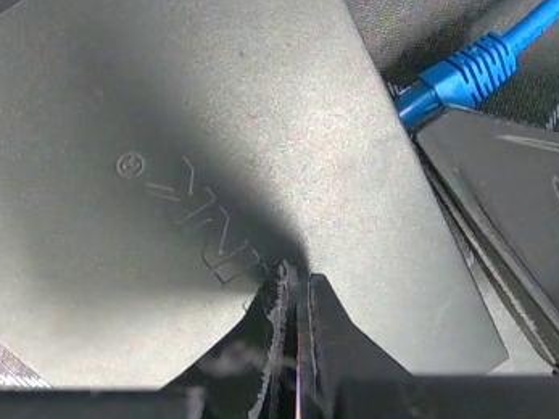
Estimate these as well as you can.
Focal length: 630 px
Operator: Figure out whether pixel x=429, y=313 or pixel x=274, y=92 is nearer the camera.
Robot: pixel x=274, y=92
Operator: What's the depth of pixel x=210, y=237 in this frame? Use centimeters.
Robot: 13.9 cm
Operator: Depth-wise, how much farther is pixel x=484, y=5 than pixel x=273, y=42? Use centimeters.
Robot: 4.1 cm
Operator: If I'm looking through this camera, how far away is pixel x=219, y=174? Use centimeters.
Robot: 13.3 cm
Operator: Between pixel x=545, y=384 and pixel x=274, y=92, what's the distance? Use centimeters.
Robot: 10.1 cm
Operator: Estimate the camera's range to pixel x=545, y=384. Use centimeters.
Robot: 3.4 cm
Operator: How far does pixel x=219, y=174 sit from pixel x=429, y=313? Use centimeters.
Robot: 7.4 cm
